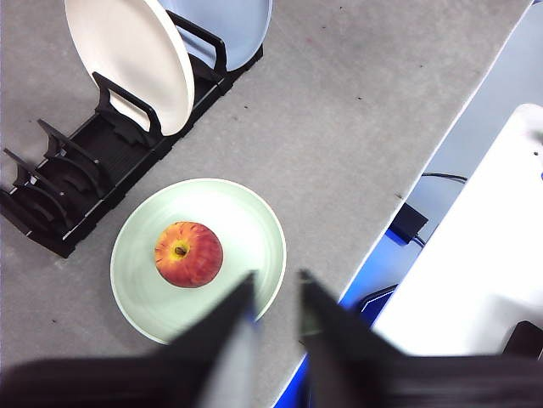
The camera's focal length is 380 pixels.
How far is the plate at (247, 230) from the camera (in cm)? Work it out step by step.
Actual size ≈ 20.2 cm
Edge pixels: (110, 279), (283, 233)
Size in the image = √((283 − 110)² + (279 − 233)²) = 179 px
Distance = focal length × actual size ÷ size in the image = 380 × 20.2 ÷ 179 = 42.9 cm
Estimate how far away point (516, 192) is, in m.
0.49
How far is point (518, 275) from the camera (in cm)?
44.7
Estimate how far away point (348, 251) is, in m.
0.47
